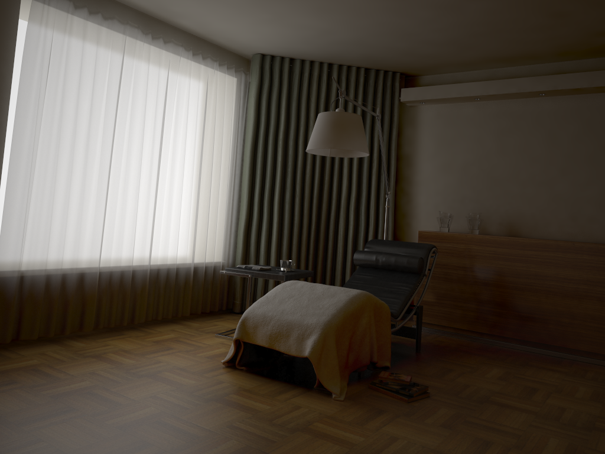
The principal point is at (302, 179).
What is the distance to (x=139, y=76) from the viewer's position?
4.03 meters

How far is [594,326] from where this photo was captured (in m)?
3.92

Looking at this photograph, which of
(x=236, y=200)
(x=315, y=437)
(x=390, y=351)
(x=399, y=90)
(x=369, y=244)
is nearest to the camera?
(x=315, y=437)

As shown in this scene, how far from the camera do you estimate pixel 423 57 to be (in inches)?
187

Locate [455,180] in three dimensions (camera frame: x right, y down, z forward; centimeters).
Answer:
(149, 1, 507)

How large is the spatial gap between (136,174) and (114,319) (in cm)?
109

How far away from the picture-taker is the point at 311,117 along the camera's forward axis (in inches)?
200

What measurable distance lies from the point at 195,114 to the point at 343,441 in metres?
3.04

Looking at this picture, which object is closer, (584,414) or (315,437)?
(315,437)

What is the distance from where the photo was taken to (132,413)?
2.37m

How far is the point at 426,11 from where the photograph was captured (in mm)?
3749

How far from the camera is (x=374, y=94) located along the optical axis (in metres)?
5.28

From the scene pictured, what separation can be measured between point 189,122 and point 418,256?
2.20 m

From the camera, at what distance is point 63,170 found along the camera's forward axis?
3544mm

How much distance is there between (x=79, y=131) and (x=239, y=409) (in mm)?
2213

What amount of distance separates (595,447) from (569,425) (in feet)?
0.82

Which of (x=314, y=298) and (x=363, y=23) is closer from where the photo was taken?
(x=314, y=298)

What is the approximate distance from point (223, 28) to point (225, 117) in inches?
32.6

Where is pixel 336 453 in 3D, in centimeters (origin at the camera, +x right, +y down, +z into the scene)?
(14, 111, 212)

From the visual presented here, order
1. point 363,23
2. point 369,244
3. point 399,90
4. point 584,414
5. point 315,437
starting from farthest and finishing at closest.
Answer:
1. point 399,90
2. point 369,244
3. point 363,23
4. point 584,414
5. point 315,437

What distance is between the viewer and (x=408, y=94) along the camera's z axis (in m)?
5.19

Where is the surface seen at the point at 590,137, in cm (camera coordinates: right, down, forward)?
(246, -36, 445)

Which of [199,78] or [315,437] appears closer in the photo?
[315,437]
